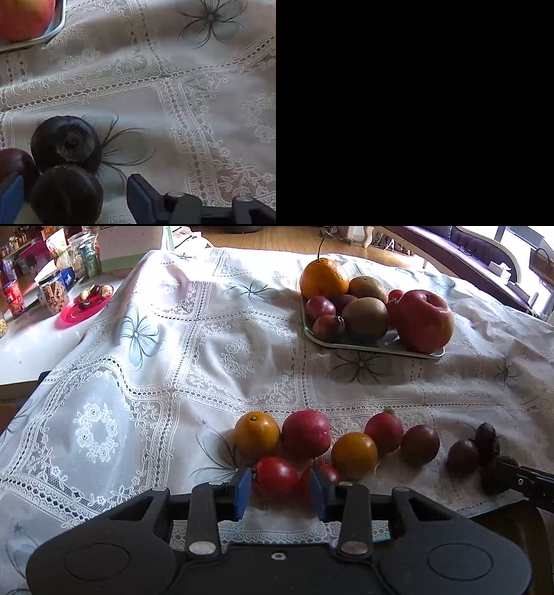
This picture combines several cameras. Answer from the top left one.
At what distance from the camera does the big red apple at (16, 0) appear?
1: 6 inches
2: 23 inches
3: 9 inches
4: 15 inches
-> 3
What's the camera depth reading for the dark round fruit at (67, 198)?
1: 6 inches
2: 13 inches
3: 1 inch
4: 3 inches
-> 1
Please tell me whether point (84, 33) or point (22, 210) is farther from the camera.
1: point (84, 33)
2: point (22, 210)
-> 1
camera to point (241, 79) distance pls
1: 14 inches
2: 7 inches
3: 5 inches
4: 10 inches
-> 4
